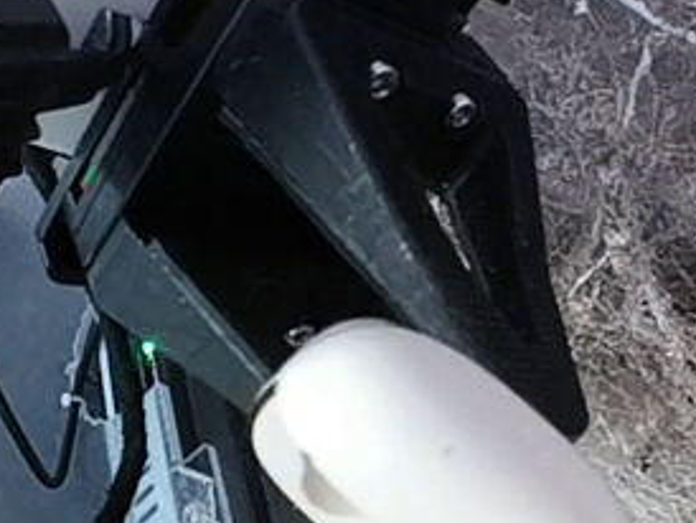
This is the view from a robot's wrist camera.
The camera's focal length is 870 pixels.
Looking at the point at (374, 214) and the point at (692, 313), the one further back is the point at (692, 313).
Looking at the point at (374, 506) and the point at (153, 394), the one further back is the point at (153, 394).
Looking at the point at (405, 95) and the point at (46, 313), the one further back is the point at (46, 313).
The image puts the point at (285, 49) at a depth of 13.2 centimeters.
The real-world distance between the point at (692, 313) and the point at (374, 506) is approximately 18.2 centimeters.
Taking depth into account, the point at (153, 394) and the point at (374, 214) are 30.9 centimeters apart.
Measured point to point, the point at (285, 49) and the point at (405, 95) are 2.4 centimeters apart.
